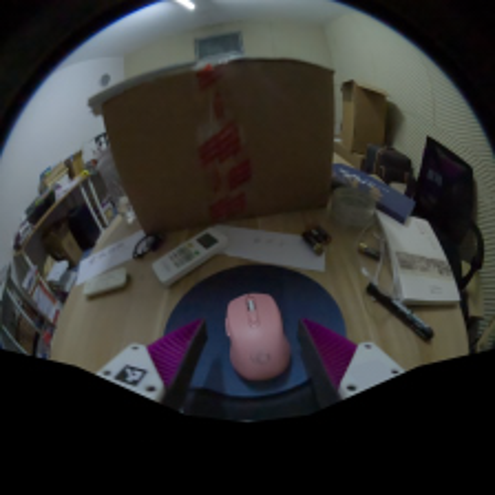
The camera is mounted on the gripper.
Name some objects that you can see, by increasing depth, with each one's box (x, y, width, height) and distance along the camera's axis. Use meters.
pink computer mouse: [225, 294, 64, 86], 0.170 m
round blue mouse pad: [166, 265, 179, 133], 0.249 m
large cardboard box: [88, 60, 246, 172], 0.282 m
white remote control: [84, 267, 44, 29], 0.286 m
white paper sheet: [217, 225, 108, 47], 0.323 m
clear plastic container: [331, 186, 45, 42], 0.325 m
white remote control: [152, 228, 76, 59], 0.331 m
white paper sheet: [75, 230, 69, 55], 0.362 m
blue box: [331, 164, 84, 59], 0.368 m
black bag: [365, 144, 48, 39], 1.204 m
large cardboard box: [340, 80, 47, 75], 1.215 m
large cardboard box: [334, 137, 31, 33], 1.602 m

